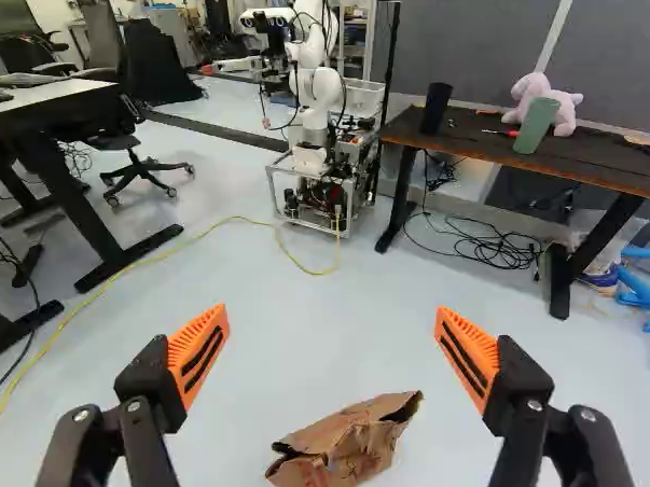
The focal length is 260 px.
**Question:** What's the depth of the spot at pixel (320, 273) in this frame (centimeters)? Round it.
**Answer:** ~131cm.

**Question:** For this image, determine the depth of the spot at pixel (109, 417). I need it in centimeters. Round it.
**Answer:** ~10cm.

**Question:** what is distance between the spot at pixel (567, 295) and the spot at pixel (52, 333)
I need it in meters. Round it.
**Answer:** ~2.27m.

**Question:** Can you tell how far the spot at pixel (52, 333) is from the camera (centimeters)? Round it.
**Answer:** ~107cm.

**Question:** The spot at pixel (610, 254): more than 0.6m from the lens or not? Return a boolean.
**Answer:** True

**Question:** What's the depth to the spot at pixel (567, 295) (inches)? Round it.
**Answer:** ~44in.

